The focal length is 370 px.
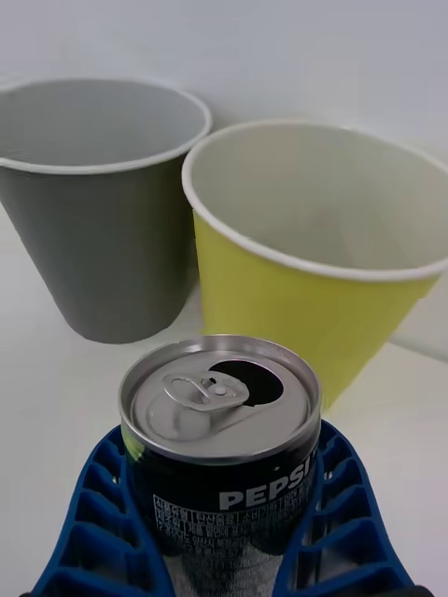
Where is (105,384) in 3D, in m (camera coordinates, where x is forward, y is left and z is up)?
(0.392, 0.123, -0.090)

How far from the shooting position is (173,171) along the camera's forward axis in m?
0.28

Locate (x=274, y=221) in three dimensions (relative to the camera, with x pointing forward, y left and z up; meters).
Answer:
(0.385, -0.057, 0.083)

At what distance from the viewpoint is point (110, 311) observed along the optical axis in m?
0.38

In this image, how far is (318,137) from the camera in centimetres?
33.1

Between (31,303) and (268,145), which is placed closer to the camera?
(268,145)

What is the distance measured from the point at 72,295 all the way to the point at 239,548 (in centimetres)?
32.4

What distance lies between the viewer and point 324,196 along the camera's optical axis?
36.4 centimetres

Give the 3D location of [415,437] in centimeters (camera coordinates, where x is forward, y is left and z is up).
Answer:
(37.0, -19.9, -13.9)

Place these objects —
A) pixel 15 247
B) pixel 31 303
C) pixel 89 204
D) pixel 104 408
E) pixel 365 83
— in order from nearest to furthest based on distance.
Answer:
pixel 89 204
pixel 365 83
pixel 104 408
pixel 31 303
pixel 15 247

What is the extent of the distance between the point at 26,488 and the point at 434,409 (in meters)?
0.41

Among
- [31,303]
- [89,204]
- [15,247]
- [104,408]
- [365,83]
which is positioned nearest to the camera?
[89,204]

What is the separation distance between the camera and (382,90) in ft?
0.98

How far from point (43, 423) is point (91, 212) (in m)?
0.22

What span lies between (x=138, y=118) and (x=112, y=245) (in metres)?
0.17

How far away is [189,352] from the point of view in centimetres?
12.2

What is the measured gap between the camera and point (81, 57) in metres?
0.39

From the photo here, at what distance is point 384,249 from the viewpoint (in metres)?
0.35

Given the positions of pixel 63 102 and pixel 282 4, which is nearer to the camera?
pixel 282 4

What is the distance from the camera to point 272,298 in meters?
0.22

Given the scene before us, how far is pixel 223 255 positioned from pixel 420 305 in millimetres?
294

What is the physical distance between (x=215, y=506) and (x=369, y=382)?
1.218ft

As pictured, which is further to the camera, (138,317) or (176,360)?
(138,317)
